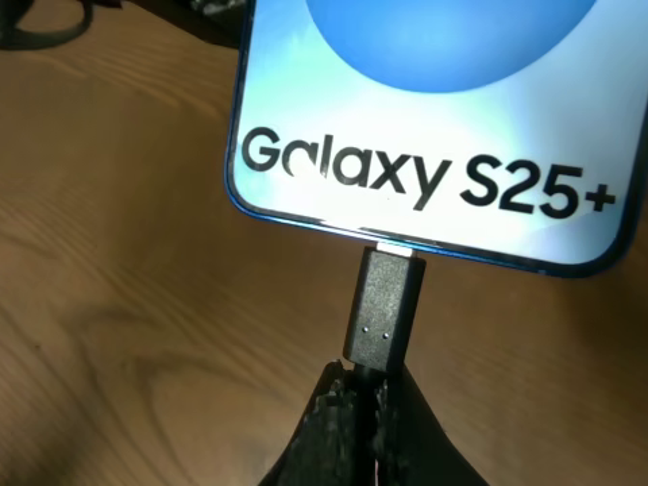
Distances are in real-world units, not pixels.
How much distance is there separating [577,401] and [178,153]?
1.219 ft

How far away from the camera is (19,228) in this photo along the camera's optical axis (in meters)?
0.45

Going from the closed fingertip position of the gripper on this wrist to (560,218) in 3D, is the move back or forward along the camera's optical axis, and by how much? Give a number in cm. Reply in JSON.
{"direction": "back", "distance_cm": 2.3}

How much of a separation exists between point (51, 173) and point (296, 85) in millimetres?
474

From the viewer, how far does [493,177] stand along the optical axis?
0.245ft

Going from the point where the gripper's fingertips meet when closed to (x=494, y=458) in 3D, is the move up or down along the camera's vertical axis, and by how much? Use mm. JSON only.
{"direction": "down", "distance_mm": 85}

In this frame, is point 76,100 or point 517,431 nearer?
point 517,431

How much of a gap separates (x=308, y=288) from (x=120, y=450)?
0.18 meters

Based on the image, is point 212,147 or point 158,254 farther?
point 212,147

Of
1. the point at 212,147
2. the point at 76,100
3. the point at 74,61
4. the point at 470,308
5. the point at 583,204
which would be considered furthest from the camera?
the point at 74,61

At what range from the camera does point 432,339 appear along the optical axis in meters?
0.27

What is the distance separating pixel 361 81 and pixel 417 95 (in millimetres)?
11

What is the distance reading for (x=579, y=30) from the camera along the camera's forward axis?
70 mm

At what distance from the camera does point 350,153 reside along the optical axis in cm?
8.3

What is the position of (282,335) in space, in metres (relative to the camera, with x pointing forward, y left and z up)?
(0.308, 0.028, -0.065)

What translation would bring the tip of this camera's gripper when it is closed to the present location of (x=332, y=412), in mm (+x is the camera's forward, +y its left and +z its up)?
(-20, 4, 6)

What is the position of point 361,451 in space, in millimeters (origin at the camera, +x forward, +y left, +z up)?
(65, -6, -31)

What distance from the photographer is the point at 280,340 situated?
30.8 centimetres

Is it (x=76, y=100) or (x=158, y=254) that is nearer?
(x=158, y=254)

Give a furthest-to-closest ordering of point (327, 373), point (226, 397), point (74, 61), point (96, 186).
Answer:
point (74, 61) > point (96, 186) > point (226, 397) > point (327, 373)

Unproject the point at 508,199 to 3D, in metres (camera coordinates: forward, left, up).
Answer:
(0.074, -0.032, 0.008)

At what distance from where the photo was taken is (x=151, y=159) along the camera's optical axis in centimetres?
42.5

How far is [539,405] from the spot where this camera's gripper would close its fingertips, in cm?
19.1

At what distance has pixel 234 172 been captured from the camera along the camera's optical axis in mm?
90

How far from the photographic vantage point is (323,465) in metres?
0.06

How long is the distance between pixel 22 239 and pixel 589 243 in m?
0.51

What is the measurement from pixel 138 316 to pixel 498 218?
34.1 centimetres
